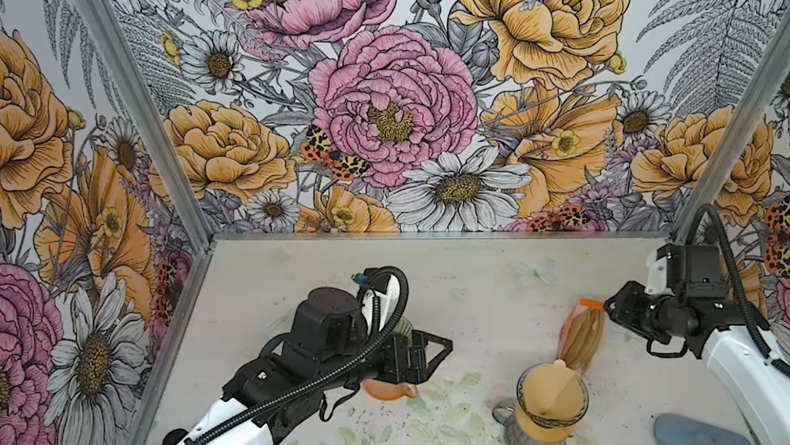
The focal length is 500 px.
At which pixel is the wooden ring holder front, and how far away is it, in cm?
(535, 431), 80.7 cm
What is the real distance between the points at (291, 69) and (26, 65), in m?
0.411
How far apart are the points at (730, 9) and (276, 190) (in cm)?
97.9
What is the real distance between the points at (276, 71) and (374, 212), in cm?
39.6
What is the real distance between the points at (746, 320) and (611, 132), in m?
0.640
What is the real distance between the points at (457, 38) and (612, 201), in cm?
55.3
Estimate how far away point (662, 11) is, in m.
0.892
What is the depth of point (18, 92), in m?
0.709
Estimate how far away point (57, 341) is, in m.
0.783
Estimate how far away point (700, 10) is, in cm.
89.1
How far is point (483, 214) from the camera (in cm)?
124.6
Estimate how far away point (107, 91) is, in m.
0.918
